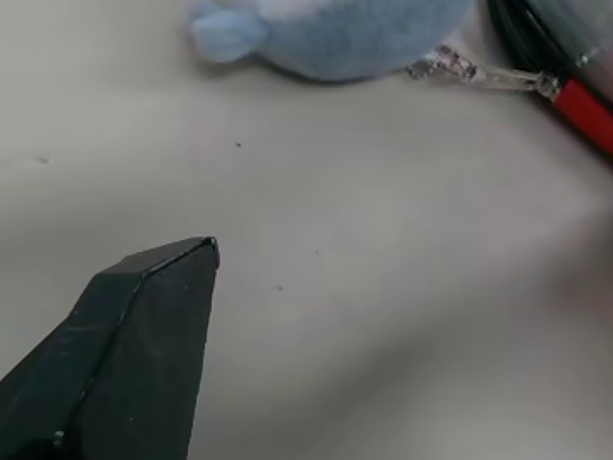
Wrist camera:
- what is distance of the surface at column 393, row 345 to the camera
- 6.6 in
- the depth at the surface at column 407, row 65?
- 8.0 in
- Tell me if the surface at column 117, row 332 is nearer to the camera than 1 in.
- No
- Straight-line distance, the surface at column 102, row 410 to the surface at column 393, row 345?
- 4.3 in
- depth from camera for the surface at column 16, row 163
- 7.2 in
